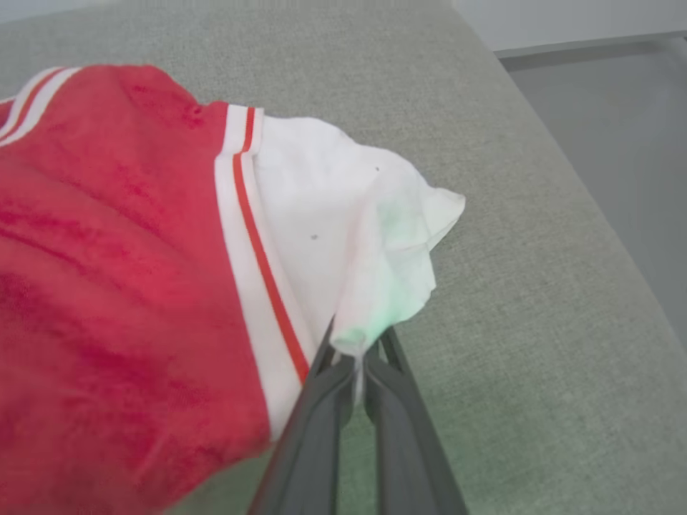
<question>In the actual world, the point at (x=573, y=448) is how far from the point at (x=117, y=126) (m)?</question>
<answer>I get 0.237 m.</answer>
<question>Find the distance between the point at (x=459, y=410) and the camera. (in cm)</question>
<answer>Its depth is about 14.7 cm.</answer>
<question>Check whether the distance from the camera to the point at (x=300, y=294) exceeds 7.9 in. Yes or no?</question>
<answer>No.</answer>
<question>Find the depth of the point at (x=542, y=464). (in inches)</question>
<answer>5.6 in, roughly.</answer>
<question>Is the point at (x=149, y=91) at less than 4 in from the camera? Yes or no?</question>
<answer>No.</answer>
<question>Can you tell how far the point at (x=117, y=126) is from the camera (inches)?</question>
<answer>About 5.9 in.</answer>
